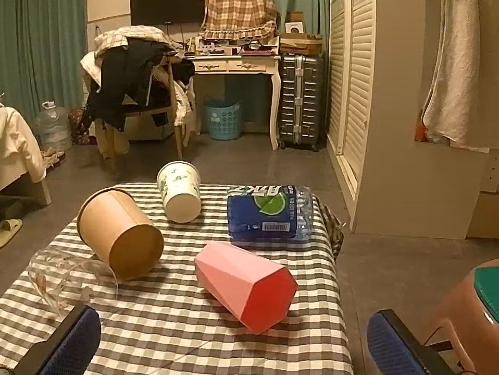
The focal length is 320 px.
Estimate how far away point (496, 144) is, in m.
1.029
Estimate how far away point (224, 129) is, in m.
2.530
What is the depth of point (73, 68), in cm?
278.6
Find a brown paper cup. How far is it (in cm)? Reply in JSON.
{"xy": [112, 225], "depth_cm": 33.7}
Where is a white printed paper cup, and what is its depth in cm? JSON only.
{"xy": [178, 180], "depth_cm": 47.0}
